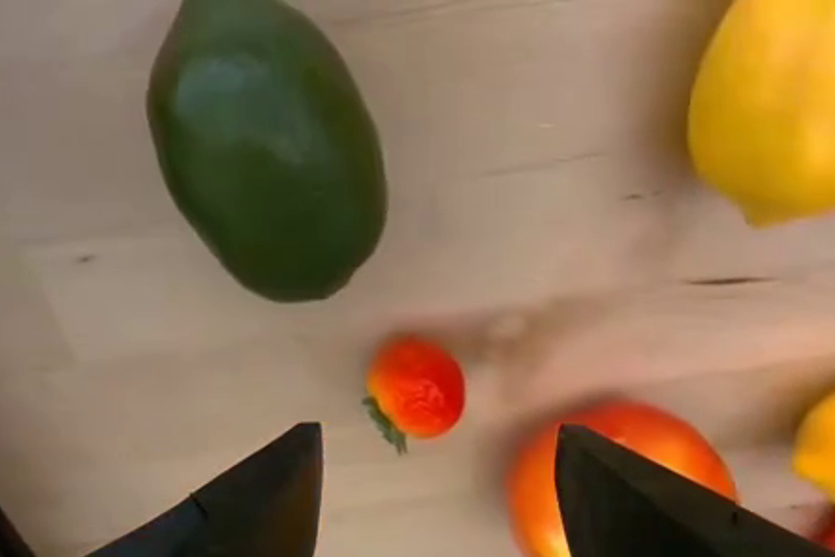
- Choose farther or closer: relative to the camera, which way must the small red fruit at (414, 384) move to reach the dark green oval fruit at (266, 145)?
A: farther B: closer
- B: closer
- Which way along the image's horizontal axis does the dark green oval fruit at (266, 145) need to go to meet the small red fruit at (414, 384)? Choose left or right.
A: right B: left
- A: right
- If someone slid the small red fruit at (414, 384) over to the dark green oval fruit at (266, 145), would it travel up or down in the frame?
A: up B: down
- A: up
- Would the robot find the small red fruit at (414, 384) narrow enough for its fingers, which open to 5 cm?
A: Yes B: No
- A: Yes
